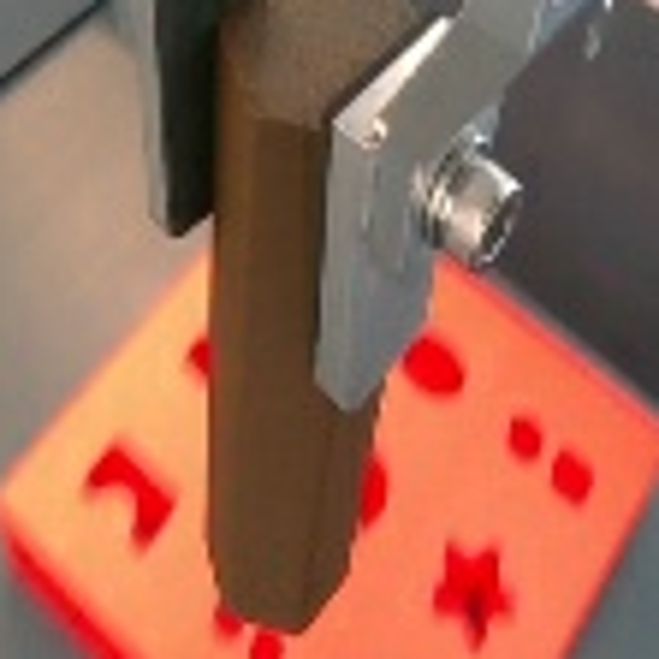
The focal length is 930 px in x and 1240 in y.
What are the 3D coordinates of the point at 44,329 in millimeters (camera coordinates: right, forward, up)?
(-162, 517, 0)

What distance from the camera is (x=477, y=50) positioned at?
4.48 inches

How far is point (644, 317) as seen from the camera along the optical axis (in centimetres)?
51.5

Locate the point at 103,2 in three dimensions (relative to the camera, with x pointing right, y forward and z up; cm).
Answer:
(-15.9, 65.5, 17.1)

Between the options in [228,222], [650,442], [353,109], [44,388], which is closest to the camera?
[353,109]

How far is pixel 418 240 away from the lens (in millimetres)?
125

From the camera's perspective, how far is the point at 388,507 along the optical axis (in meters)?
0.425

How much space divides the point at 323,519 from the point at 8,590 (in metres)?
0.315

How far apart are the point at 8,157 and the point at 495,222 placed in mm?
517

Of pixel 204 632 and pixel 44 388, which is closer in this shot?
pixel 204 632

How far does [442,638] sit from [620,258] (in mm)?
200

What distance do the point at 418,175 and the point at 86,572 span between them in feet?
1.034

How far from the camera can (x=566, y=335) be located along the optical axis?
1.796ft

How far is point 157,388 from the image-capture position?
17.45 inches

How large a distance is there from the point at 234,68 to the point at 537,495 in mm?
333

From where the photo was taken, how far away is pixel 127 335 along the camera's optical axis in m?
0.520

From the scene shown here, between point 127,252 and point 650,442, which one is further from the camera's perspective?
point 127,252

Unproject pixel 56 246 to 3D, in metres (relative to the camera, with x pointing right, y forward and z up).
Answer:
(-0.164, 0.546, 0.037)

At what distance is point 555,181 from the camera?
520 millimetres

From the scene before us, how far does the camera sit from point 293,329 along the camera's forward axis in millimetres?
148

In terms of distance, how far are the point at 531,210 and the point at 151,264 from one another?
8.58 inches

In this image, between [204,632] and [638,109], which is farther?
[638,109]

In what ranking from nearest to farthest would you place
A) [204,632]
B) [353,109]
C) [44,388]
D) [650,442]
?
[353,109]
[204,632]
[650,442]
[44,388]
